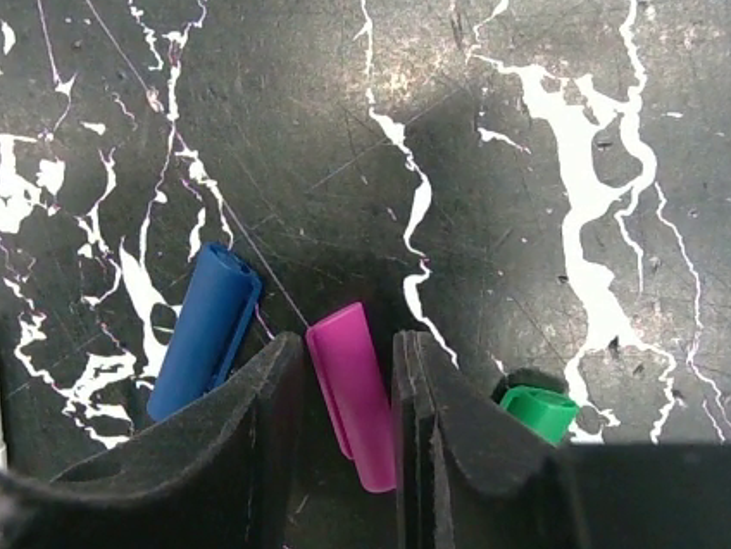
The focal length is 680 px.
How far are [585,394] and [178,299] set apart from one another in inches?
3.72

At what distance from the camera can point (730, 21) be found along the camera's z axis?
0.13m

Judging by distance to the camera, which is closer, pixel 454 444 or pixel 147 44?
pixel 454 444

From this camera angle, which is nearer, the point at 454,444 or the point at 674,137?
the point at 454,444

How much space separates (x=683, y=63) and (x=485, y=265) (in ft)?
0.19

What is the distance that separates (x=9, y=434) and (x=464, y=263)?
119 mm

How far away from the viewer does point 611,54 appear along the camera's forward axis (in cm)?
13.5

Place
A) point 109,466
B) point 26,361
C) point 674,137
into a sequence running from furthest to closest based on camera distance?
1. point 26,361
2. point 674,137
3. point 109,466

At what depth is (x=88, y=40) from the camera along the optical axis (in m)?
0.15

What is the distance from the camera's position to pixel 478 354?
15.1 centimetres

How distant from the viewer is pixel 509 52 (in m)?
0.14

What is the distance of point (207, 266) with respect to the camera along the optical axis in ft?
0.47

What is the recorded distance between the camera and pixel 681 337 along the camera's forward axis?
0.14 m

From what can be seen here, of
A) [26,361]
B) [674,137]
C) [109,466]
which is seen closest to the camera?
[109,466]

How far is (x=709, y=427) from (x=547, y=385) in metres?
0.04

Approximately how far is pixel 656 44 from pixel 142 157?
111 millimetres

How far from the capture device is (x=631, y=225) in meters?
0.14

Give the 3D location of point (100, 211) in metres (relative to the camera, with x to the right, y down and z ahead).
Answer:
(-0.060, -0.014, 0.154)

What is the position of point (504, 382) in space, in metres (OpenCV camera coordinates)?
(0.031, 0.024, 0.152)

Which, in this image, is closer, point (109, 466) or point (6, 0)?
point (109, 466)

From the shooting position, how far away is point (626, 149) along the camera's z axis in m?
0.14

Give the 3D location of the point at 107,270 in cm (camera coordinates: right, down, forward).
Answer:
(-5.9, -0.1, 15.7)

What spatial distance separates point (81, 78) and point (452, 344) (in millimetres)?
100
